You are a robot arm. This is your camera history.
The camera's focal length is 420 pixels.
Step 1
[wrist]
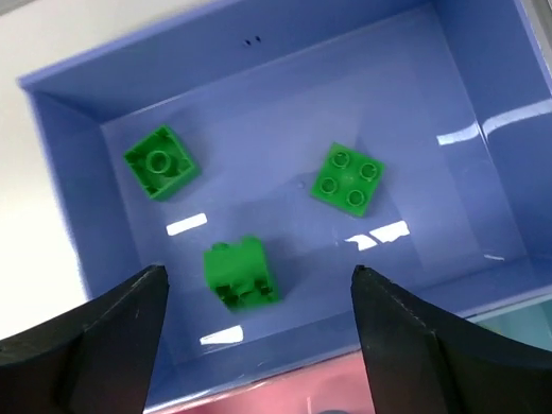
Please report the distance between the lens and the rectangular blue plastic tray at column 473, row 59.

22.9 centimeters

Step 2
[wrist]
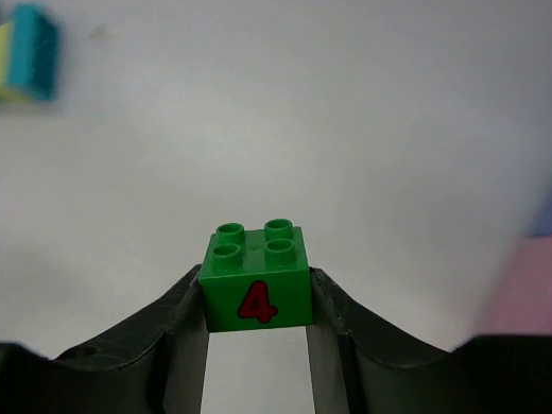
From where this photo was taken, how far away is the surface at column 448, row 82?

29.6 centimeters

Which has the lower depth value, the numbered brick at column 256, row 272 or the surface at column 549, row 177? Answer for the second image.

the numbered brick at column 256, row 272

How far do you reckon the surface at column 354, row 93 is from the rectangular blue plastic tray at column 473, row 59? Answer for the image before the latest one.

6.4 centimeters

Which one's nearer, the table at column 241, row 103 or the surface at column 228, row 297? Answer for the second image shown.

the surface at column 228, row 297

